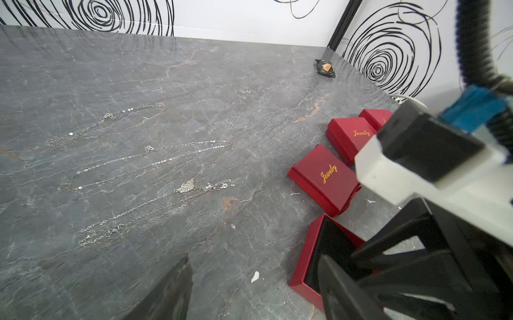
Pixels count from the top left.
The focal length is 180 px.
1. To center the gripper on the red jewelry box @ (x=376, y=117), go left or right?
Right
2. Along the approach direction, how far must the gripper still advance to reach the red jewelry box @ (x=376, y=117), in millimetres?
Roughly 325mm
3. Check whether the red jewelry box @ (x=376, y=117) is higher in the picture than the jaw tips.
Yes
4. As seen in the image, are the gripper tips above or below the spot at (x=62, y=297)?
Above
